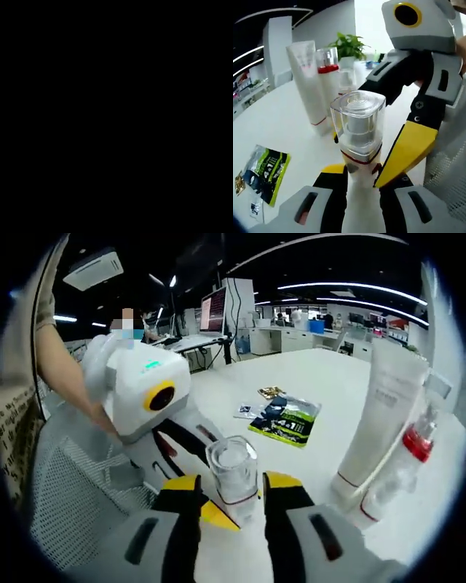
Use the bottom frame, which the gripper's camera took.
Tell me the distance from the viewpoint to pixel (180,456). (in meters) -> 0.245 m
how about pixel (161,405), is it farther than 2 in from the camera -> yes
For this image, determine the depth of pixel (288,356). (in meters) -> 0.763 m
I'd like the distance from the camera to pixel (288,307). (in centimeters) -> 460.5 cm
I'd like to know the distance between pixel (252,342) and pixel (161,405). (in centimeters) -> 394.9 cm
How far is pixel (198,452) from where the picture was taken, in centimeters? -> 15.3 cm
